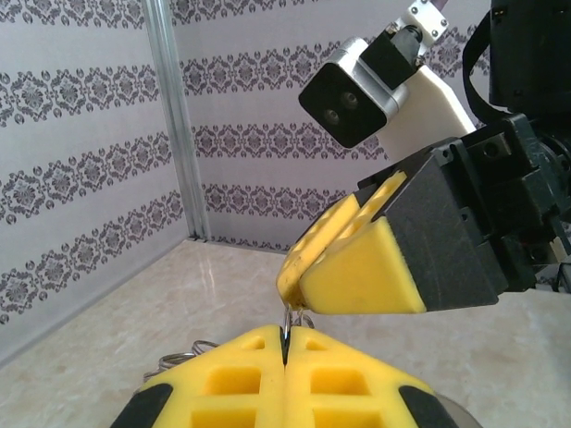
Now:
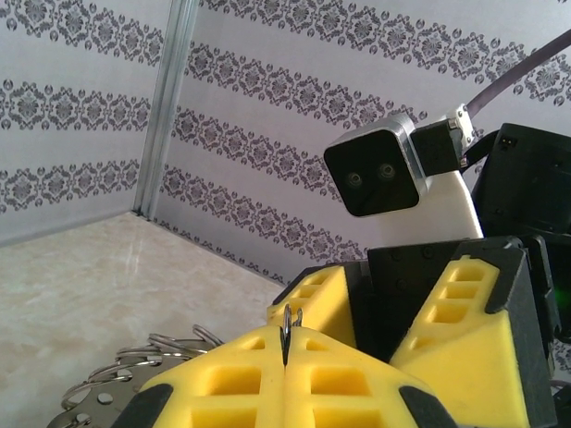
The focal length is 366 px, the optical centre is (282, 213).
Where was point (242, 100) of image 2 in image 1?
[245, 97]
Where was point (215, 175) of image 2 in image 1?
[248, 177]
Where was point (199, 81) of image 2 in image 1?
[200, 96]
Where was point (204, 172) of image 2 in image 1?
[238, 178]
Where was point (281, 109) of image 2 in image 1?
[284, 90]
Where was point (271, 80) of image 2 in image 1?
[264, 67]
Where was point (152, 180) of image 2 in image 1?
[196, 203]
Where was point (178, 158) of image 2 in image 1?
[210, 174]
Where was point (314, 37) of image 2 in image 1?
[287, 5]
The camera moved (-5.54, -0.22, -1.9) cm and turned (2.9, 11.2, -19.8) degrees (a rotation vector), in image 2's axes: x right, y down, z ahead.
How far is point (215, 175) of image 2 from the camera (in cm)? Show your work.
In image 1: (248, 177)
Lens distortion: small
With the camera's turn undone = (248, 177) rotated by (-2.9, -11.2, 19.8) degrees = (187, 172)
Shift in x = 187 − 215 = -28 px
Pixels from centre = 187 − 282 = -95 px
Depth = (focal length × move right − pixels from centre × move ahead) ÷ shift = (366 × (-5.54) − (-95) × (-1.9)) ÷ (-28) = (-2027.64 − 180.5) ÷ (-28) = -2208.14 ÷ (-28) = 78.9 cm
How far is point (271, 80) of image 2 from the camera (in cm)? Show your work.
In image 1: (264, 67)
Lens distortion: small
With the camera's turn undone = (264, 67) rotated by (-2.9, -11.2, 19.8) degrees = (241, 76)
Shift in x = 241 − 271 = -30 px
Pixels from centre = 241 − 282 = -41 px
Depth = (focal length × move right − pixels from centre × move ahead) ÷ shift = (366 × (-5.54) − (-41) × (-1.9)) ÷ (-30) = (-2027.64 − 77.9) ÷ (-30) = -2105.54 ÷ (-30) = 70.2 cm
